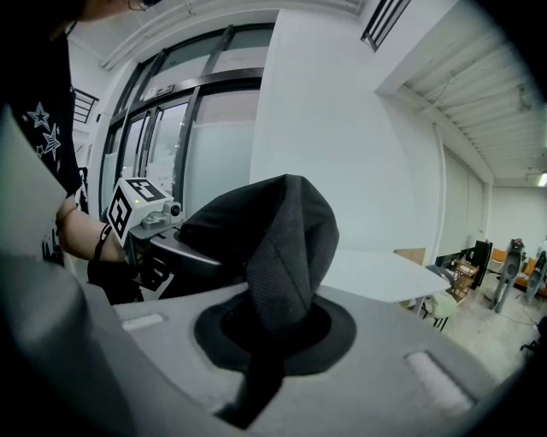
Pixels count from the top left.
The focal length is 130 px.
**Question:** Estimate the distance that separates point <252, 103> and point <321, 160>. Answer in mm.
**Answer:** around 1144 mm

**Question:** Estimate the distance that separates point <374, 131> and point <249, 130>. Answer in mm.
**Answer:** around 1305 mm

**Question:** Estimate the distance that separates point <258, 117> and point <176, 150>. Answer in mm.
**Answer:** around 1112 mm

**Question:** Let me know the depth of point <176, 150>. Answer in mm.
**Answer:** around 1255 mm

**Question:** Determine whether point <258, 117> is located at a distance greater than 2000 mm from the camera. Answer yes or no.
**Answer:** no

